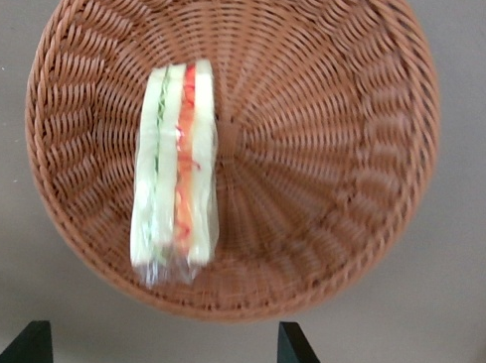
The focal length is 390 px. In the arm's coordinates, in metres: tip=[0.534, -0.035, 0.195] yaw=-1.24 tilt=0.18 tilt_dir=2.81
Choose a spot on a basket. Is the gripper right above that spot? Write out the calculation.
Basket: at (316, 48)
Going straight down, the gripper lands at: (187, 259)
Gap right in the picture ~ 0.086 m
Gap up in the picture ~ 0.123 m
Picture right, in the arm's axes = (cos(yaw), sin(yaw)) = (cos(-1.24), sin(-1.24)) = (0.325, -0.946)
Picture up, in the arm's axes = (-sin(yaw), cos(yaw)) = (0.946, 0.325)
Move = gap right * picture right + gap up * picture up = 0.086 * (0.325, -0.946) + 0.123 * (0.946, 0.325) = (0.144, -0.041) m
Goal = tip + move = (0.534, -0.035) + (0.144, -0.041) = (0.678, -0.076) m
Distance to move = sqrt(0.144**2 + (-0.041)**2) = 0.150 m
Lined up (within 0.02 m)? 0.150 >= 0.02, so no
